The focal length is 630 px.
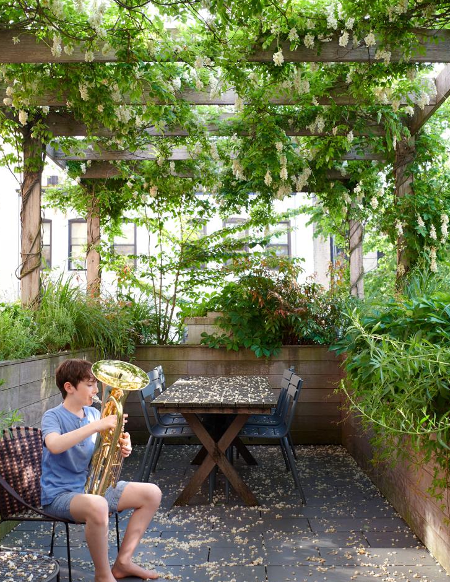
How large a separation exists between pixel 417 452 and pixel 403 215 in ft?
10.7

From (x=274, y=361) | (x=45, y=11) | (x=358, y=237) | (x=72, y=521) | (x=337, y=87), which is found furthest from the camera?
(x=358, y=237)

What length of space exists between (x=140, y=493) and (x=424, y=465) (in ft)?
5.33

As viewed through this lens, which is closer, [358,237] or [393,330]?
[393,330]

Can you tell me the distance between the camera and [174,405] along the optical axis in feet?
13.7

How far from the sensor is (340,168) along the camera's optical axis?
7526 mm

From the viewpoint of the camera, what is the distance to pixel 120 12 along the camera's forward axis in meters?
4.59

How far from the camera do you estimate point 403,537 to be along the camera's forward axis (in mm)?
3716

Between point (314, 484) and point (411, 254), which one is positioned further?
point (411, 254)

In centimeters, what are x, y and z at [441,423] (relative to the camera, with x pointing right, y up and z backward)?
(100, -61, -287)

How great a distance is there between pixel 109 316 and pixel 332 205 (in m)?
3.15

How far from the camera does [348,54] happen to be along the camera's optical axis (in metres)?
4.84

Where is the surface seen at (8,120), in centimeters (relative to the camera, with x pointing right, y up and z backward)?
(-193, 153, -569)

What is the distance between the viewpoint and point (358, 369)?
4180mm

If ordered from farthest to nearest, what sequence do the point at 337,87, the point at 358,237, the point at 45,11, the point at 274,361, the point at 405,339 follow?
the point at 358,237, the point at 274,361, the point at 337,87, the point at 45,11, the point at 405,339

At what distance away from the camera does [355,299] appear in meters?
6.71

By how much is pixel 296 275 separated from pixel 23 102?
3.64 m

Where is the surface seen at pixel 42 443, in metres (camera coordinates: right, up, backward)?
(-0.97, -0.81, -3.35)

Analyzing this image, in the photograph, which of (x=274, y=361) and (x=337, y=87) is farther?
(x=274, y=361)

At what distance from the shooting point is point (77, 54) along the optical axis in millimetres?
4765

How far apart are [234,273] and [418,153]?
249cm

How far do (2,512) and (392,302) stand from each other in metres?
2.78

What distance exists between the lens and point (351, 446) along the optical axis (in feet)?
19.9
